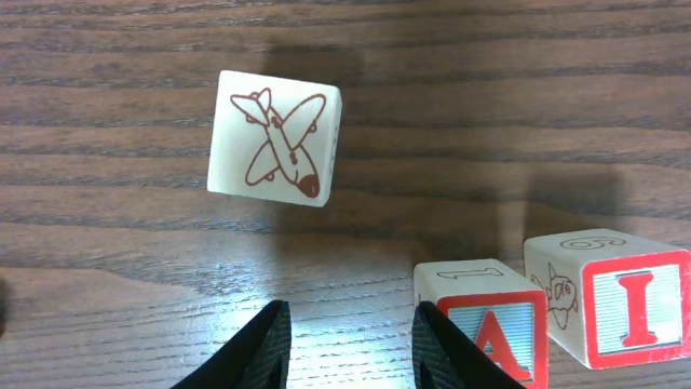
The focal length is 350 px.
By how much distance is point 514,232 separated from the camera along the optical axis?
11.9 centimetres

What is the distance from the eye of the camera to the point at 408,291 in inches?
4.74

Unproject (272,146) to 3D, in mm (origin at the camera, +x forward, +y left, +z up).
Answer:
(85, 18, 12)

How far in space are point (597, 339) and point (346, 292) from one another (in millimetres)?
72

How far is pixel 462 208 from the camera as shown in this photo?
4.64 inches

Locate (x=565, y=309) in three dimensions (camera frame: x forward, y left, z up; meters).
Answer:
(0.099, -0.062, -0.033)

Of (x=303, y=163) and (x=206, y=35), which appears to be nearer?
(x=303, y=163)

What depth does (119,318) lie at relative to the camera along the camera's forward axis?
0.391 feet

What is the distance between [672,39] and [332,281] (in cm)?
13.8

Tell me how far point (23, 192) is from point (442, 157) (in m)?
0.139

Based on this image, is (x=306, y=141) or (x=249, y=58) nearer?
(x=306, y=141)

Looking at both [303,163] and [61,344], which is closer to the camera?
[303,163]

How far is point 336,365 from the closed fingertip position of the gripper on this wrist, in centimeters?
3.8

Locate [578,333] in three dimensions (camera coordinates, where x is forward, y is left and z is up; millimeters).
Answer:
(94, -62, -38)

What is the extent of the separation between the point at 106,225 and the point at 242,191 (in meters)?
0.064

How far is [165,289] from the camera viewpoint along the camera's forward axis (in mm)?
119

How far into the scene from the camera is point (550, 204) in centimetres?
11.8

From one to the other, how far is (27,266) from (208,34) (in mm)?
99

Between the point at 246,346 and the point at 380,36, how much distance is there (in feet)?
0.317

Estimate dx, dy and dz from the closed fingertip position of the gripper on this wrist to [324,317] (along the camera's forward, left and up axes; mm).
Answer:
(25, 7, -8)

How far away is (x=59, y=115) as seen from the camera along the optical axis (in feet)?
0.369

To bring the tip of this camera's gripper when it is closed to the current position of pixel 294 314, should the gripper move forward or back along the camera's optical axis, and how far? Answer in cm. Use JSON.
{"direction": "forward", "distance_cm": 2.5}

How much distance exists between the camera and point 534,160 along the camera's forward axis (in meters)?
0.117

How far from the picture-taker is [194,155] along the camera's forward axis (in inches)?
4.51

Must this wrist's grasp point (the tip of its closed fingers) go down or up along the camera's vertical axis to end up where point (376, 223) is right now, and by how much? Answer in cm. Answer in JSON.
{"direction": "up", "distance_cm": 2.4}
